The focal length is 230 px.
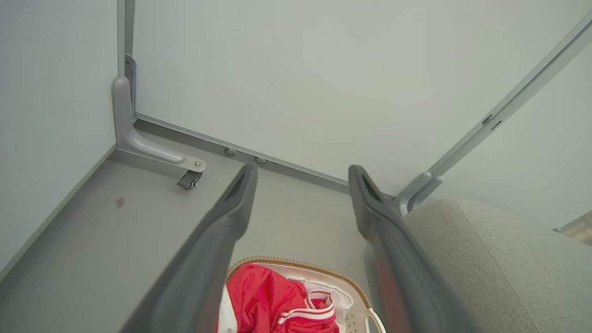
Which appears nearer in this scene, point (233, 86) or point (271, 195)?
point (233, 86)

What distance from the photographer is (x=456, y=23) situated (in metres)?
0.496

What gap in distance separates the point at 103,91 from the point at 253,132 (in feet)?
1.184

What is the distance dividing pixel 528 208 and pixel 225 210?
1429 millimetres

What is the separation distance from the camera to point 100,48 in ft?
1.159

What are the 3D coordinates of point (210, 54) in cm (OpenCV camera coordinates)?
(-20.4, -24.8, 52.7)

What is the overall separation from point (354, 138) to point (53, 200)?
70.3 centimetres

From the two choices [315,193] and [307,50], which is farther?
[315,193]

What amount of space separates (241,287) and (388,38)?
59.0cm

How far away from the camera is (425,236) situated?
0.520m

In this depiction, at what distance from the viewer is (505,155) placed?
2.516 feet

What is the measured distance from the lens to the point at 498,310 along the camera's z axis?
35.7cm

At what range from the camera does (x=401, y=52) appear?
0.539 m

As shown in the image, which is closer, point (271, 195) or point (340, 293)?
point (340, 293)

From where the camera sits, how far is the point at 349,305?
442 millimetres

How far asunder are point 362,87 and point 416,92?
0.504 ft

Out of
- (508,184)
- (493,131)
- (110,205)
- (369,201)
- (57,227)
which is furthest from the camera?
(508,184)

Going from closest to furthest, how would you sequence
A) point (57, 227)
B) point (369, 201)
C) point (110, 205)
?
point (369, 201)
point (57, 227)
point (110, 205)

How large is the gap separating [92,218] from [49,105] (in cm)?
28.3

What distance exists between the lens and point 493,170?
81.2 centimetres

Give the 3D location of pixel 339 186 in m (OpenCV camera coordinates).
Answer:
(0.173, 0.112, 0.911)

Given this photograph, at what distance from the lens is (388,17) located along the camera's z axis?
48.9cm

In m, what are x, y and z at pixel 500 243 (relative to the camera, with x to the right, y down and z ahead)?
(0.408, 0.171, 0.432)
